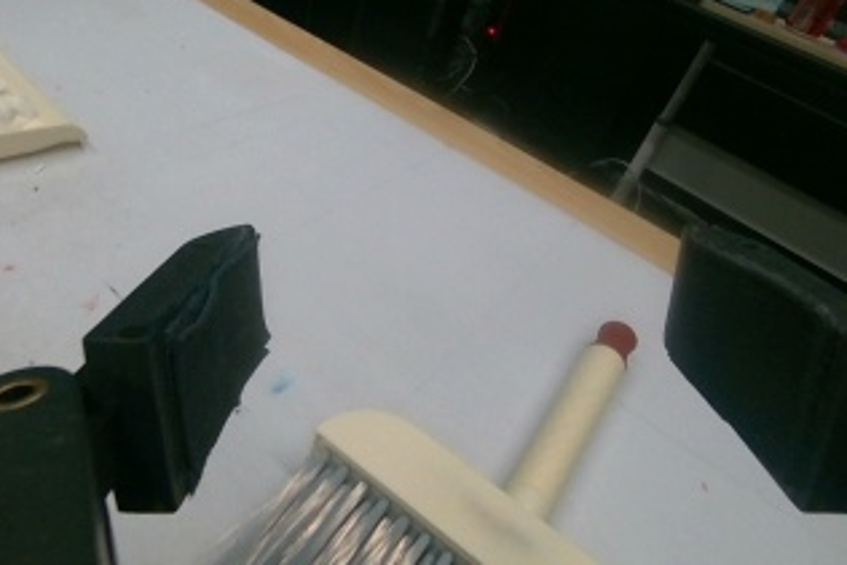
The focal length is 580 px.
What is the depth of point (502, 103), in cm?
215.5
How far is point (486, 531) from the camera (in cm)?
20.8
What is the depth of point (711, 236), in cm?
9.1
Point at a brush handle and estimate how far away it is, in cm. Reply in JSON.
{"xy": [540, 477], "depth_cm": 23.9}
